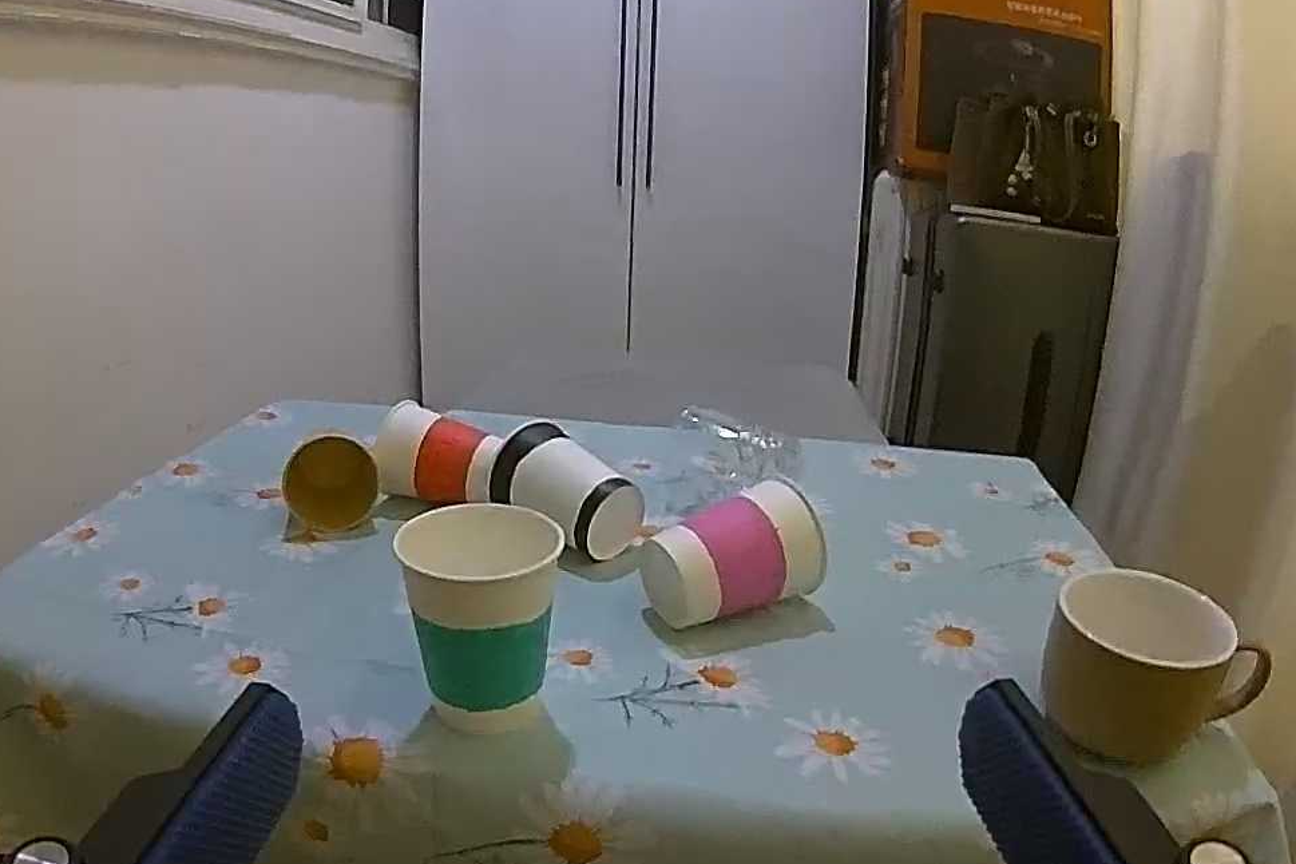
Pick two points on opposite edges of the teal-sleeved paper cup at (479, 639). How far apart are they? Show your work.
Physical size ~ 10.8 cm
Edges: (479, 504), (479, 732)
Size in the image = 732 - 504 = 228 px
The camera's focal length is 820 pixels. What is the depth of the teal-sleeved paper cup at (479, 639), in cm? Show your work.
Distance = focal length * physical size / size in the image = 820 * 10.8 / 228 = 38.8 cm
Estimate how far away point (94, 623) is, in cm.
42.3
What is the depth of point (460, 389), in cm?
196.5
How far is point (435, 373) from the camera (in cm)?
196.5
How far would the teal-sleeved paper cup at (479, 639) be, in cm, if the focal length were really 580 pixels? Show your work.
Distance = focal length * physical size / size in the image = 580 * 10.8 / 228 = 27.5 cm
